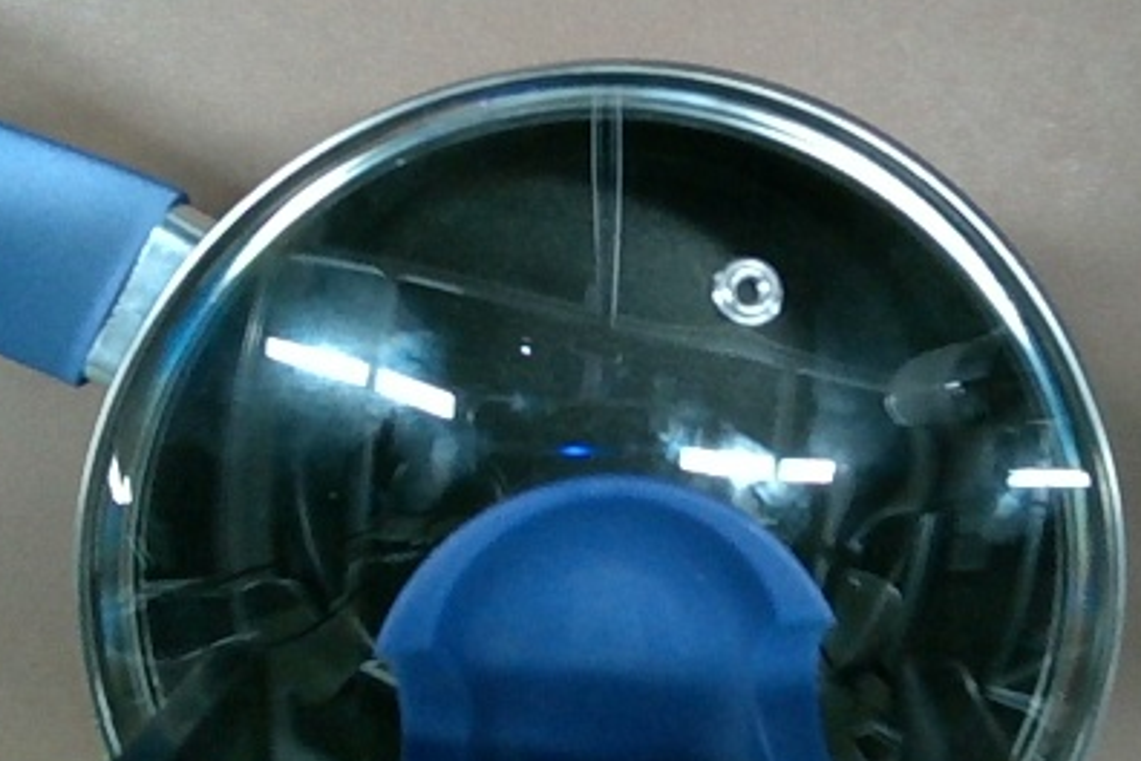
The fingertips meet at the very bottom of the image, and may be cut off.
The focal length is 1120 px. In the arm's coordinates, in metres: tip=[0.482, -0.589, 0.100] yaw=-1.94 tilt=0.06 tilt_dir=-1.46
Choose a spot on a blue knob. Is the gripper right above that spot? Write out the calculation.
Blue knob: pixel (606, 719)
Going straight down, the gripper lands at: (587, 725)
Gap right in the picture ≈ 0.003 m
Gap up in the picture ≈ 0.014 m
Picture right, in the arm's axes = (cos(yaw), sin(yaw)) = (cos(-1.94), sin(-1.94)) = (-0.361, -0.933)
Picture up, in the arm's axes = (-sin(yaw), cos(yaw)) = (0.933, -0.361)
Move = gap right × picture right + gap up × picture up = 0.003 × (-0.361, -0.933) + 0.014 × (0.933, -0.361) = (0.012, -0.008) m
New position = tip + move = (0.482, -0.589) + (0.012, -0.008) = (0.494, -0.597) m
Length of the move = √(0.012² + (-0.008)²) = 0.014 m
Lined up (within 0.02 m)? 0.014 < 0.02, so yes
